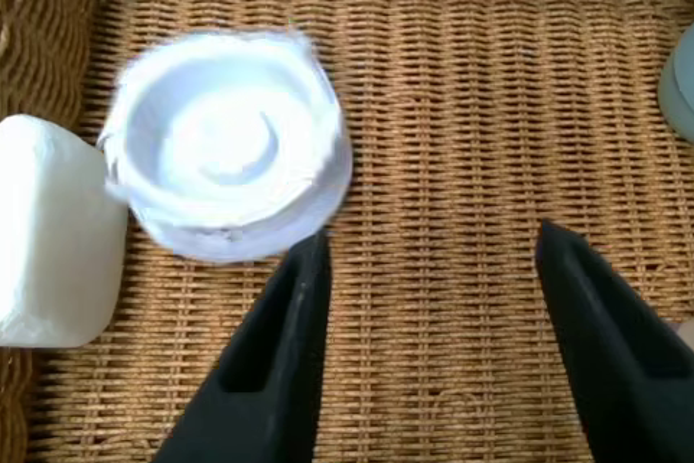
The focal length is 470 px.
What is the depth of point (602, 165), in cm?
25.1
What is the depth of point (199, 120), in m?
0.204
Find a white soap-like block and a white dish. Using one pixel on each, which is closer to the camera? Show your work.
White soap-like block: pixel (36, 230), depth ≈ 16.1 cm
White dish: pixel (224, 137), depth ≈ 20.0 cm
Compare the depths: 16.1 < 20.0
Answer: white soap-like block
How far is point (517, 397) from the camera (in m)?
0.216
